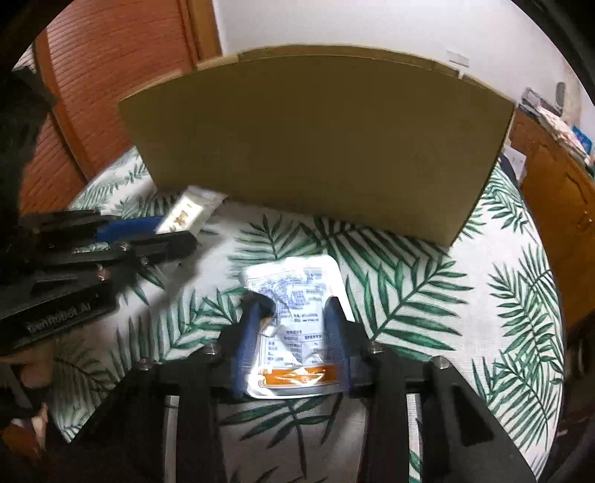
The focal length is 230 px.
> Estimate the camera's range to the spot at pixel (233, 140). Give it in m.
Roughly 0.145 meters from the viewpoint.
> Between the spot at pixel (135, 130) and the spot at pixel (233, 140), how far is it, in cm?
Roughly 11.9 centimeters.
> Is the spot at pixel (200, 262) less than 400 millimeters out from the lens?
yes
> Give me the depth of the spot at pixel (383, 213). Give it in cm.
Close to 15.4 centimeters.
